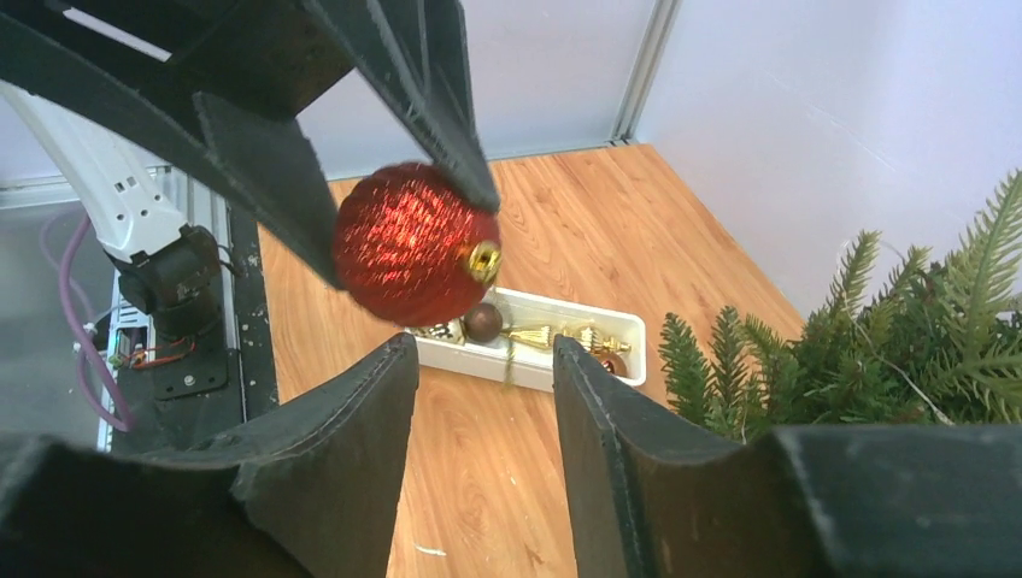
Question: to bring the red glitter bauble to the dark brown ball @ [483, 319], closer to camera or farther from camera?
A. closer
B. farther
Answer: B

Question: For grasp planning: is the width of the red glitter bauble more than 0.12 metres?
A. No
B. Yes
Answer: A

